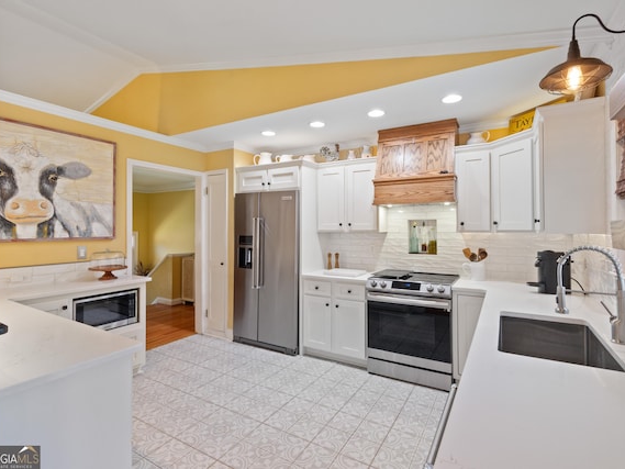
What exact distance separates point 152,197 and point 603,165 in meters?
7.61

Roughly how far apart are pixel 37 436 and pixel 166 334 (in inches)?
134

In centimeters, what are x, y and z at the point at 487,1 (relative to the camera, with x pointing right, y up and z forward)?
(94, 125, 168)

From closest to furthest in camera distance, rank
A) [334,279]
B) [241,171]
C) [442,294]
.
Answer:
[442,294], [334,279], [241,171]

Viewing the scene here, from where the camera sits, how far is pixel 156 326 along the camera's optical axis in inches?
186

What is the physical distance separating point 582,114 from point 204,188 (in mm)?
3918

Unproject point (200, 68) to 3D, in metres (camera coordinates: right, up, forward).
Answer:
(-1.10, 1.64, 3.18)

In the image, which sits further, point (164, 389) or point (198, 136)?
point (198, 136)

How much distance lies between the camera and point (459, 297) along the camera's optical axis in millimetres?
2736

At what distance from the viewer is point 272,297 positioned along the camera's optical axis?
3752mm

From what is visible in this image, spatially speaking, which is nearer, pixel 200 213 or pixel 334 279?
pixel 334 279

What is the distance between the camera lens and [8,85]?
3.21 meters

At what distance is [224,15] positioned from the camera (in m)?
2.13

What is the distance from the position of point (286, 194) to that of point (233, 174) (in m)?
0.86

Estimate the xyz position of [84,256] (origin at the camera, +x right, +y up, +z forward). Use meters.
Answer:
(-2.18, -0.21, 3.12)

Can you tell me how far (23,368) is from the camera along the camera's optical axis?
118cm

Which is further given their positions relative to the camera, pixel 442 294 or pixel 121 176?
pixel 121 176

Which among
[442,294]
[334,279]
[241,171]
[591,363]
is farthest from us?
[241,171]

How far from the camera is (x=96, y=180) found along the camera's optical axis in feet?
10.4

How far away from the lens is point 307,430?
2.26 metres

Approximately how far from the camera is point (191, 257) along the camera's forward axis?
628 cm

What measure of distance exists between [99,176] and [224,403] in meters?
2.46

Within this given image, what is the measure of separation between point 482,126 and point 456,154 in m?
0.46
